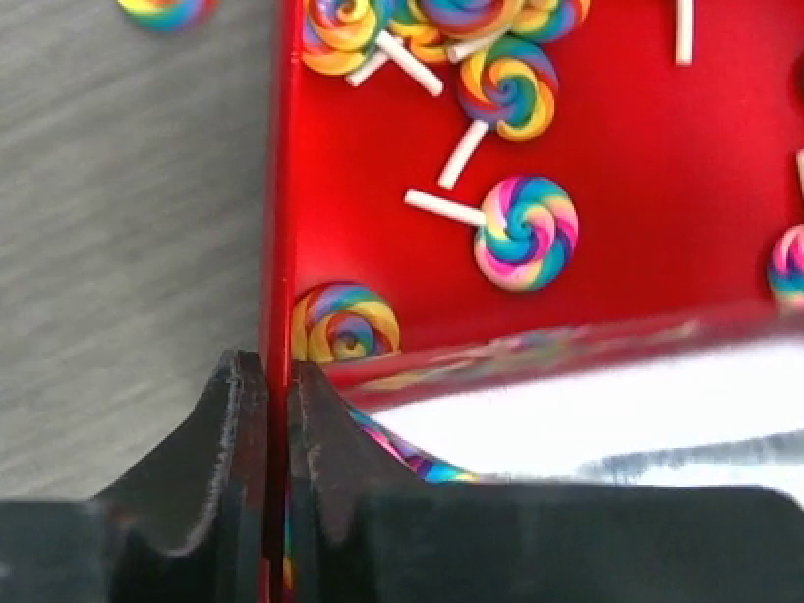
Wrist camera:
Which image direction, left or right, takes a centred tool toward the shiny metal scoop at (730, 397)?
right
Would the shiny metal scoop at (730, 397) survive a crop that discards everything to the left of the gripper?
yes
